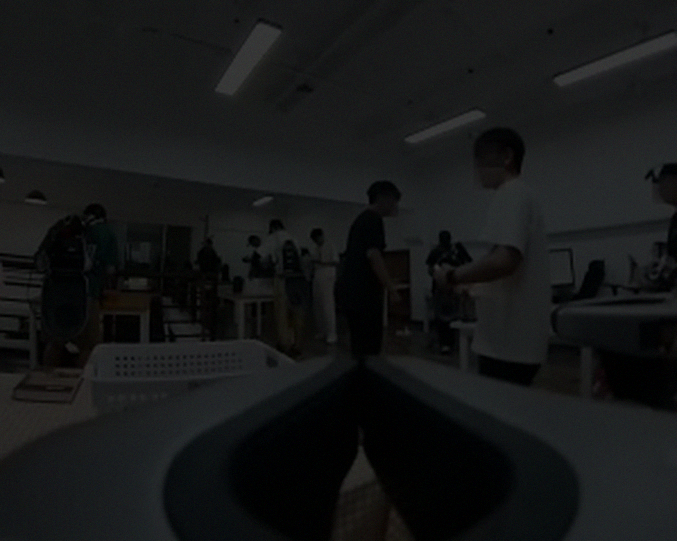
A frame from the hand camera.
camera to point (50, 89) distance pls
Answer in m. 2.87 meters
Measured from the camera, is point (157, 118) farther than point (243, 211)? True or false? False
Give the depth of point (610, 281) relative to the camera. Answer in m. 3.60 meters
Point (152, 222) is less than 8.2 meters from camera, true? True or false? True
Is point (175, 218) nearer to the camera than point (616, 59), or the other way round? Point (616, 59)
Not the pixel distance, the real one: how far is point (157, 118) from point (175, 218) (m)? 2.59 meters
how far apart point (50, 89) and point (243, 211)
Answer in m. 3.72 meters
